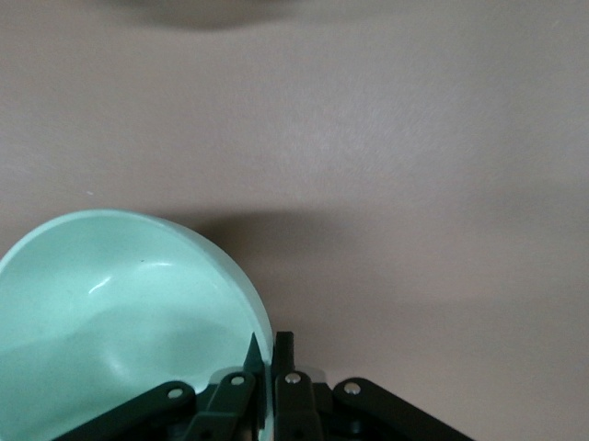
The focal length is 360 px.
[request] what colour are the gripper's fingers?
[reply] black
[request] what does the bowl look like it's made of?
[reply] it looks like it's made of smooth, shiny plastic.
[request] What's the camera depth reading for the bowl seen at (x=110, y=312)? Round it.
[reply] 18cm.
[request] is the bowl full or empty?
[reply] looks empty
